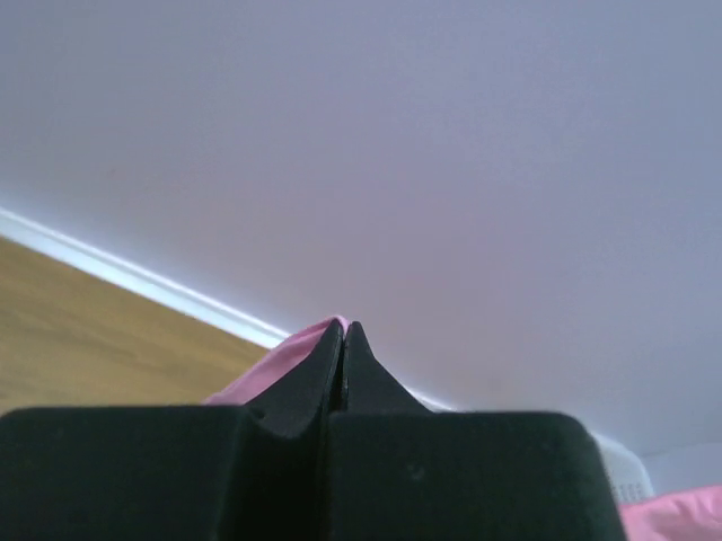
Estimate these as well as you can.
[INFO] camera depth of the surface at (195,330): 0.55 m.
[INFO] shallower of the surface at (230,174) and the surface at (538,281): The surface at (230,174).
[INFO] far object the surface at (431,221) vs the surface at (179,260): The surface at (179,260).
